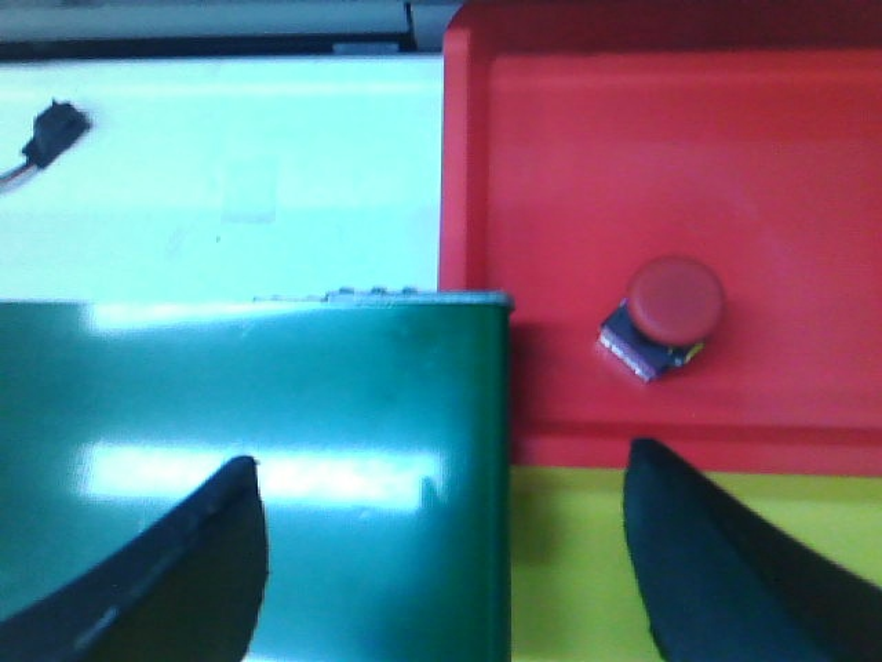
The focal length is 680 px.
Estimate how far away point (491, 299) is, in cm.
28.3
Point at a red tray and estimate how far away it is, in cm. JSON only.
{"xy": [620, 134], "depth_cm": 37.6}
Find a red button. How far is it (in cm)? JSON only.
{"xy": [675, 293], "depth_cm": 27.0}
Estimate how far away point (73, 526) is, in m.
0.275
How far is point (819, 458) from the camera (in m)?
0.295
